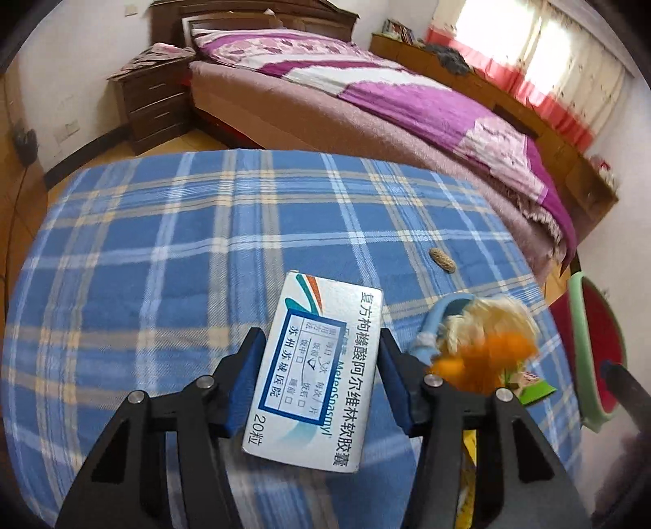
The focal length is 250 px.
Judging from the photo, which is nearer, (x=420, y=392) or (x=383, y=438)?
(x=420, y=392)

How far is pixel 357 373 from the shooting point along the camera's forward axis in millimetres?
100

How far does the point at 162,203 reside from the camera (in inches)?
7.05

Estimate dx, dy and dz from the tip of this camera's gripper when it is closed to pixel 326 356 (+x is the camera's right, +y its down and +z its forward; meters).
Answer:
(0.002, 0.002, -0.028)

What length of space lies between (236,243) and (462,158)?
675mm

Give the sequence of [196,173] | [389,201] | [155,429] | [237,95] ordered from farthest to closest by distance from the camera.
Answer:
1. [237,95]
2. [389,201]
3. [196,173]
4. [155,429]

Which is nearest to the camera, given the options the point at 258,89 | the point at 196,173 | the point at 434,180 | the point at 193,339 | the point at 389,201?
the point at 193,339

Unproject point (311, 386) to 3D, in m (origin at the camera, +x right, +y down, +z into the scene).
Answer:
(-0.004, 0.048, 0.095)

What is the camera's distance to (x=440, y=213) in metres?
0.249

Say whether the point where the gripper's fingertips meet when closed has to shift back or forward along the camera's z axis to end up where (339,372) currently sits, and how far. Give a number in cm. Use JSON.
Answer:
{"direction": "back", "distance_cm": 3.1}

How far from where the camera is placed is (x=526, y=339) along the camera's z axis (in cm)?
10.9

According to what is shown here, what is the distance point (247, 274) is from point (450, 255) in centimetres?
17.9

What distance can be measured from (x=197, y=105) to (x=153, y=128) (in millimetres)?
290

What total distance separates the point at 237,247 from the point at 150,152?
1.454 m

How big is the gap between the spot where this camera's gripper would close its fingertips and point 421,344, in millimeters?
62

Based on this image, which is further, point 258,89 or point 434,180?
point 258,89

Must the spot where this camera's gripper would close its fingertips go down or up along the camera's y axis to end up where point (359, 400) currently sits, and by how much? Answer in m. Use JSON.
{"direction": "down", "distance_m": 0.020}

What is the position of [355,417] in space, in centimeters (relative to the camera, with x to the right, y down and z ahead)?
(1.3, 6.0, 8.9)

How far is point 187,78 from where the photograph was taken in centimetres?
95.5

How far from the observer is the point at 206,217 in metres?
0.180

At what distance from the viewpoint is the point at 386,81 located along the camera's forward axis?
0.929 meters

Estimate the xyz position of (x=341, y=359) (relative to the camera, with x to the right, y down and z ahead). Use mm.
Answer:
(8, 39, 102)

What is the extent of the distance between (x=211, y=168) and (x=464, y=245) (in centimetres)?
26.8

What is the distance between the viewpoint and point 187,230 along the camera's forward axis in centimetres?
17.0

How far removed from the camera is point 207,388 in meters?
0.071

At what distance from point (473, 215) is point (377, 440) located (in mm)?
277

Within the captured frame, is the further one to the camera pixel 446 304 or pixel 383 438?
pixel 446 304
